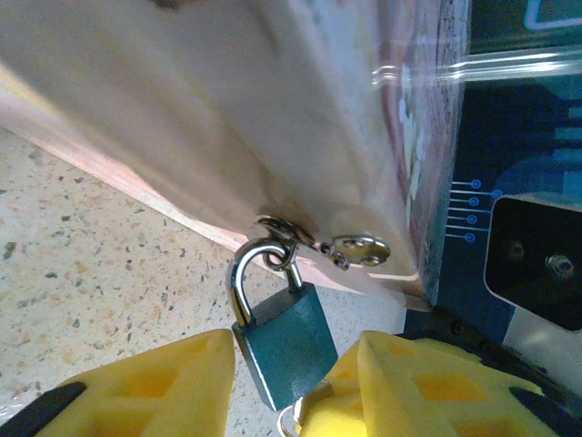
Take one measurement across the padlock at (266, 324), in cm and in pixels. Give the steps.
True span ≈ 2.4 cm
Endpoints: (236, 336), (319, 303)
Span in pixels = √((319 − 236)² + (336 − 303)²) = 89 px
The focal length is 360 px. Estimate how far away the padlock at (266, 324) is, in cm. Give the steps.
Distance = focal length × true span / span in pixels = 360 × 2.4 / 89 = 9.7 cm
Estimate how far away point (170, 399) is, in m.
0.059
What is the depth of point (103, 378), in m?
0.065
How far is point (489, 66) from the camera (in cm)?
72.8
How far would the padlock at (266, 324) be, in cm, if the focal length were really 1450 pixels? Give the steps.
Distance = focal length × true span / span in pixels = 1450 × 2.4 / 89 = 39.1 cm
